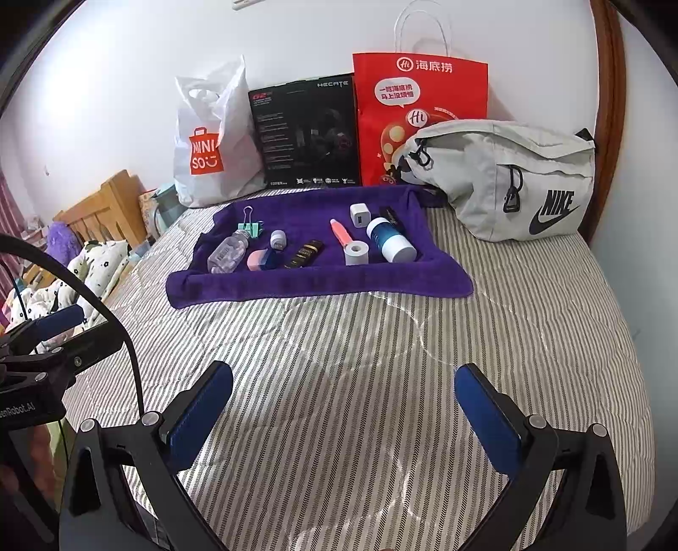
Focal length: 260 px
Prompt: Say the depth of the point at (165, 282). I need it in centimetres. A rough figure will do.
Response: 37 centimetres

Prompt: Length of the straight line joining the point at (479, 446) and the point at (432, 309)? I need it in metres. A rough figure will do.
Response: 0.16 metres

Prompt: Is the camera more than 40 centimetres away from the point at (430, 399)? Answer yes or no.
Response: No

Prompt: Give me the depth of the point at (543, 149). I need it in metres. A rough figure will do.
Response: 0.28 metres

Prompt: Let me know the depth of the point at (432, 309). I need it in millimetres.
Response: 280 millimetres

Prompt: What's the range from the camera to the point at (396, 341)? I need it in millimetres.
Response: 259 millimetres

